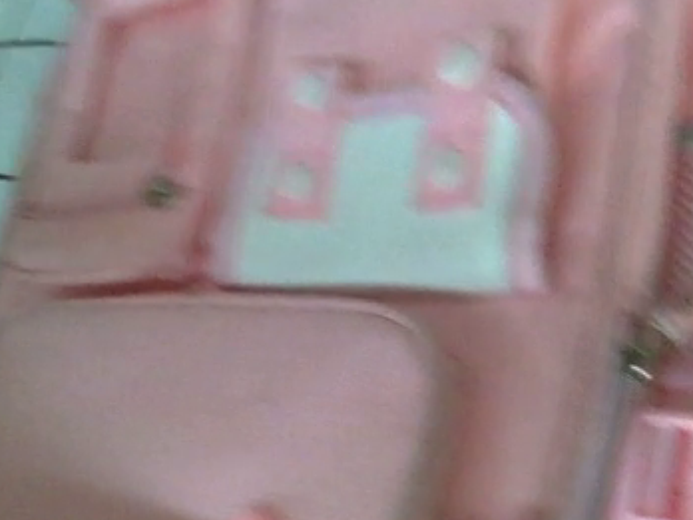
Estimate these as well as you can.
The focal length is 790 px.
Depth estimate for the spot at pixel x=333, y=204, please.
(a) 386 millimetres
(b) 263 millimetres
b
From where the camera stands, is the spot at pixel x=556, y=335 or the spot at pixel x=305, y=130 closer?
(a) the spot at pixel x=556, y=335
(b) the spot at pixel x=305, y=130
a
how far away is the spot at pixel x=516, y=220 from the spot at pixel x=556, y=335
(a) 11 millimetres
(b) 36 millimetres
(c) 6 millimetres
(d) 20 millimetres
b
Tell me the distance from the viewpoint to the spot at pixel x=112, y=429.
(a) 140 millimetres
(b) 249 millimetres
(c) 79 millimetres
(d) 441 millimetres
b
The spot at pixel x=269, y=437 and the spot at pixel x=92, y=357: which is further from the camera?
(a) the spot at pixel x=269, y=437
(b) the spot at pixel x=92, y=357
b
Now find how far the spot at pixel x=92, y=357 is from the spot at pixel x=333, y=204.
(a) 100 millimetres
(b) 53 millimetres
a
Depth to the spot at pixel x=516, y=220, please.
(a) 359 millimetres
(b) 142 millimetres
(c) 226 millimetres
c
